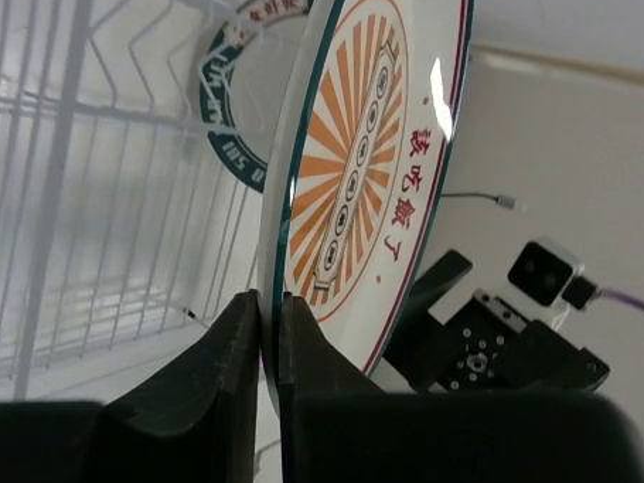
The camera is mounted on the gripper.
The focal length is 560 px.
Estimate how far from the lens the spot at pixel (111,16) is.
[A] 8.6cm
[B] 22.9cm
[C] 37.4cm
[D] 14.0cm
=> [C]
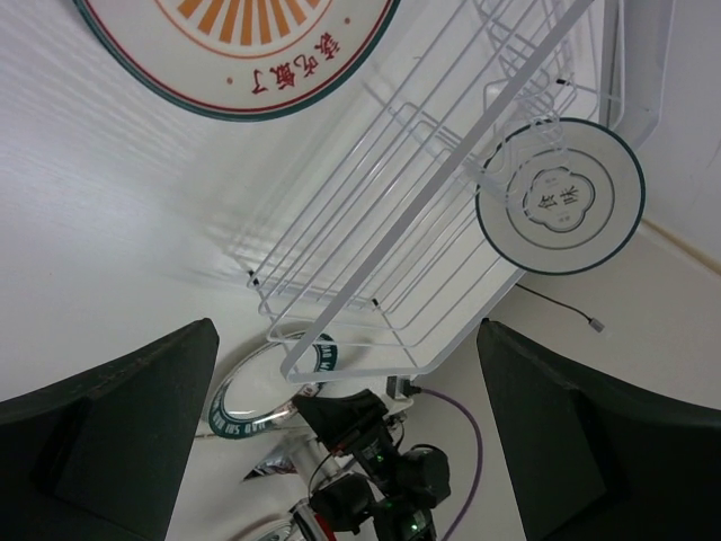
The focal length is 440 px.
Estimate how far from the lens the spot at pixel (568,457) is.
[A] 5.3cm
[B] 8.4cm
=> [B]
